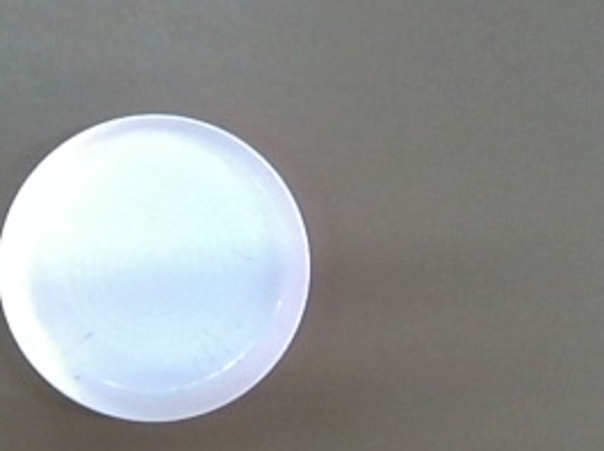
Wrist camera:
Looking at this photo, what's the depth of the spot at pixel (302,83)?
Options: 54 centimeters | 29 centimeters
54 centimeters
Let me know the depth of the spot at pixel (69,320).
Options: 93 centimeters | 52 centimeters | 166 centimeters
52 centimeters
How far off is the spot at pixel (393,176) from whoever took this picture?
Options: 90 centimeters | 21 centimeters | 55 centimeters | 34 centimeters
55 centimeters
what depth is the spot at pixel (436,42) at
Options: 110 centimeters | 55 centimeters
55 centimeters
